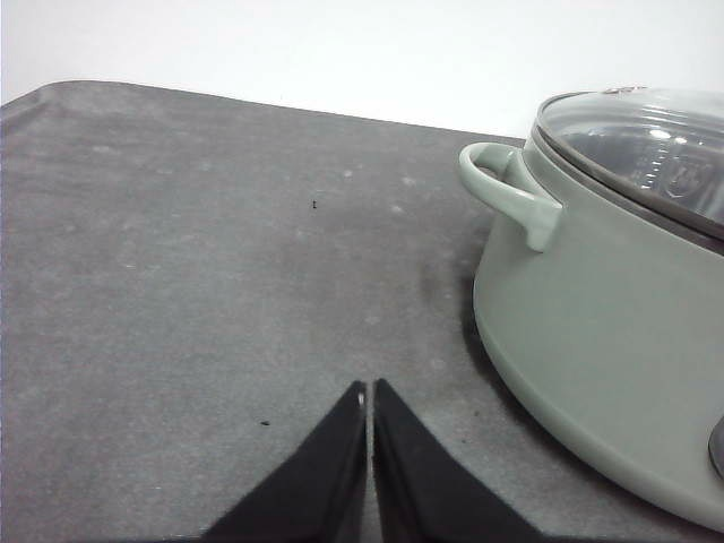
How far does the surface at (654, 232) lie from the point of view of this shot?
7.6in
I'm trying to tell which is farther from the camera, the surface at (86, 431) or the surface at (285, 40).
the surface at (285, 40)
If I'm looking through this camera, how far away is the surface at (551, 58)?
27.2in
At what distance from the camera does the surface at (628, 58) appear?
27.4in
How far away from the viewer does the surface at (638, 233) sit?
7.7in
Find the depth of the surface at (661, 363).
7.9in
distance from the surface at (628, 58) to the surface at (551, 58)?
4.1in
